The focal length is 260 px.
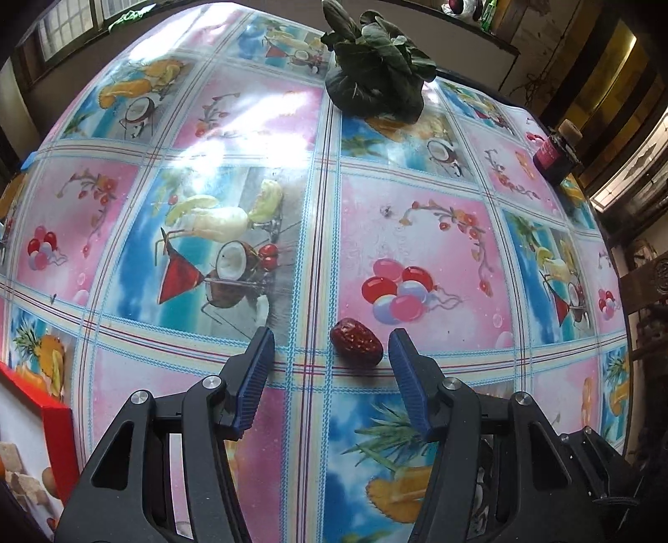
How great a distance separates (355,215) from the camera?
166 millimetres

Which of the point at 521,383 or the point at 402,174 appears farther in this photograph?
the point at 402,174

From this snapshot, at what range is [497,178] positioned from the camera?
215 mm

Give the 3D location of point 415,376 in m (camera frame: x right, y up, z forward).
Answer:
(0.030, -0.037, 0.083)

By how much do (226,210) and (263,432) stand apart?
135mm

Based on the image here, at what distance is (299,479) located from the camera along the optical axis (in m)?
0.100

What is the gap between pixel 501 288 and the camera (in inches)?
6.30

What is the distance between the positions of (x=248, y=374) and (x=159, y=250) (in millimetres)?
110

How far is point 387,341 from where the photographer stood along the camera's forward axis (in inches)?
5.31

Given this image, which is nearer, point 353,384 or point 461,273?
point 353,384

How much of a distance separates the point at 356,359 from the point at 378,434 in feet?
0.150

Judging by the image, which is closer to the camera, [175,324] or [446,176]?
[175,324]

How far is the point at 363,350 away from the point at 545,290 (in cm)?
18.2

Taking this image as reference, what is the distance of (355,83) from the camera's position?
0.684ft

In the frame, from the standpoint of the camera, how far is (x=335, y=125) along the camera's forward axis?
20.8 centimetres

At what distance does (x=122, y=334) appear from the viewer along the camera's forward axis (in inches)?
4.52

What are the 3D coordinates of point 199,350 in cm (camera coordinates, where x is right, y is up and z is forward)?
(-7.0, -4.1, 12.0)

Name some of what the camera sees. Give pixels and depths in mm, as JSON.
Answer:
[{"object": "glossy tablecloth", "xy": [259, 117], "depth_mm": 200}]
